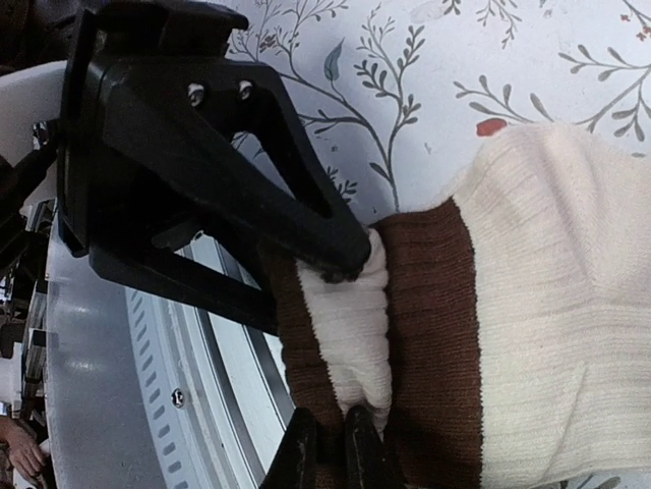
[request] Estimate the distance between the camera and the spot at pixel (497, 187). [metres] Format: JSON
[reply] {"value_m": 0.081}
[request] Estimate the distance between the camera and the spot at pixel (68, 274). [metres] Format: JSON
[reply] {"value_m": 0.385}
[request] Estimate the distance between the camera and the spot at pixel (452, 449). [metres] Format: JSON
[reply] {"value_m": 0.075}
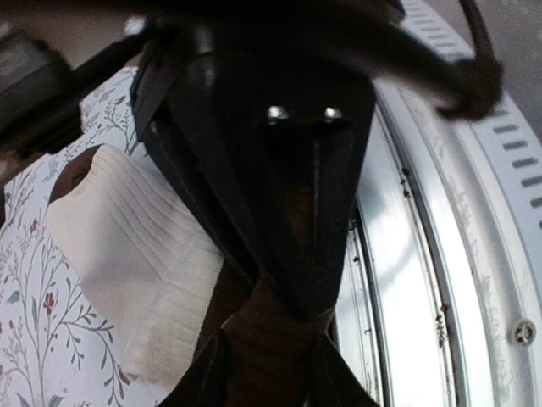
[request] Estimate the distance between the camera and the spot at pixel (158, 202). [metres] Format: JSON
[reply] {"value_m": 0.160}
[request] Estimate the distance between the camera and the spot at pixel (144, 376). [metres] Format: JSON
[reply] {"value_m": 0.113}
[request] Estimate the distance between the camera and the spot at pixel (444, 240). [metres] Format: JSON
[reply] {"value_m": 0.103}
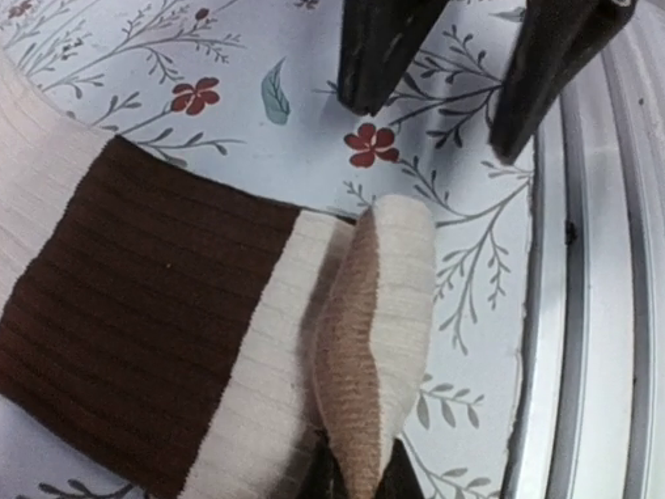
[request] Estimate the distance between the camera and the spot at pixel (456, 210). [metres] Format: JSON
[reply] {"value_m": 0.133}
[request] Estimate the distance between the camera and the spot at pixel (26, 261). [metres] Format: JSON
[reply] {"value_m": 0.105}
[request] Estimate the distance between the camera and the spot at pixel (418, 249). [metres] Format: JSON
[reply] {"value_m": 0.103}
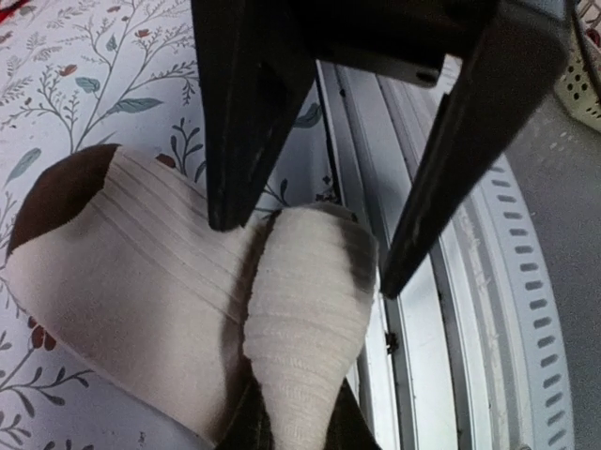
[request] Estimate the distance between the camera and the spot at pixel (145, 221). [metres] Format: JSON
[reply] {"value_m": 0.108}
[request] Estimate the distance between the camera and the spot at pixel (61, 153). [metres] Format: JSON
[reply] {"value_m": 0.124}
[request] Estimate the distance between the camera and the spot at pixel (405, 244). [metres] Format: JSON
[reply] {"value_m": 0.072}
